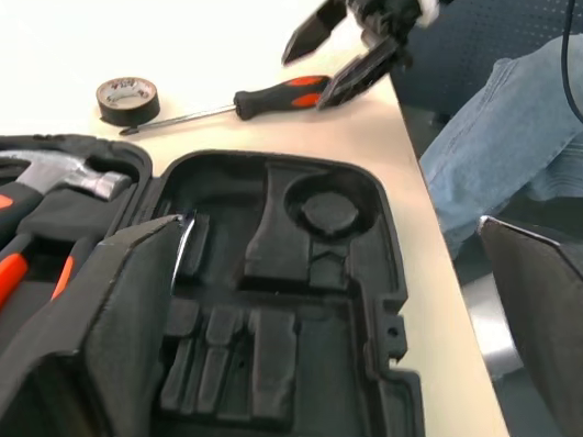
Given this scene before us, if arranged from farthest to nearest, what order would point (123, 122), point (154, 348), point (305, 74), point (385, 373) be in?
point (305, 74), point (123, 122), point (385, 373), point (154, 348)

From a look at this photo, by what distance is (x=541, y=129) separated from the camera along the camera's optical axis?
0.71 m

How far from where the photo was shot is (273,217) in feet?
0.83

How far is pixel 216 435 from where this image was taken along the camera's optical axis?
0.19 metres

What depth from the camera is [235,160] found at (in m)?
0.28

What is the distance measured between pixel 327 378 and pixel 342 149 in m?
0.19

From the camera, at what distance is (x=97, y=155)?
0.936ft

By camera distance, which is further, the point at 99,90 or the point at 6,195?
the point at 99,90

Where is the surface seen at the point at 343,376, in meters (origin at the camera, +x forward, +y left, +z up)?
(0.208, -0.025, -0.076)

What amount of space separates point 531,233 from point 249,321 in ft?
0.49

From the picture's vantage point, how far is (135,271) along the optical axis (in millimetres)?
75

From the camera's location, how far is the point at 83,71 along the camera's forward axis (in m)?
0.39

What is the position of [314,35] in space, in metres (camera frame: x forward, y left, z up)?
(0.385, -0.021, 0.165)

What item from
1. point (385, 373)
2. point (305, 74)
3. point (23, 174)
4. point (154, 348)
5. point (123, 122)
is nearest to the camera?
point (154, 348)

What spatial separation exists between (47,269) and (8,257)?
20 mm

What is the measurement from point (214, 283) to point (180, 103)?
0.19 metres

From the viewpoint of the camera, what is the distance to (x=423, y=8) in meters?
0.32

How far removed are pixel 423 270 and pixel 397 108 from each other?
18.1 centimetres

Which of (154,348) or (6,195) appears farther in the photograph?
(6,195)

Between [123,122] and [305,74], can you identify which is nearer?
[123,122]

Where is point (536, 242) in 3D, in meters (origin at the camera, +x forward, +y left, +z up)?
(0.080, -0.046, -0.004)

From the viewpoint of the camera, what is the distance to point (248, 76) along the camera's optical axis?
40.0 cm

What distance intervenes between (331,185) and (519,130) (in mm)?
596
